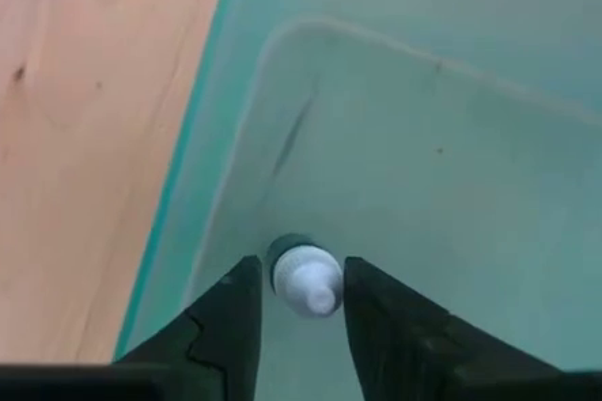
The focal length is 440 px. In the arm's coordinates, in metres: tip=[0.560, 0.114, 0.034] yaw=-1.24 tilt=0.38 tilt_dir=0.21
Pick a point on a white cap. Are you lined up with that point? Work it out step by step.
White cap: at (305, 282)
Going straight down, the gripper lands at: (297, 290)
Offset right in the image ≈ 0.001 m
Offset up in the image ≈ 0.003 m
Image right, in the arm's axes = (cos(yaw), sin(yaw)) = (cos(-1.24), sin(-1.24)) = (0.325, -0.946)
Image up, in the arm's axes = (-sin(yaw), cos(yaw)) = (0.946, 0.325)
Move = offset right · image right + offset up · image up = 0.001 · (0.325, -0.946) + 0.003 · (0.946, 0.325) = (0.003, 0.000) m
Target = tip + move = (0.560, 0.114) + (0.003, 0.000) = (0.563, 0.114) m
Distance to move = √(0.003² + 0.000²) = 0.003 m
Lined up (within 0.02 m)? 0.003 < 0.02, so yes
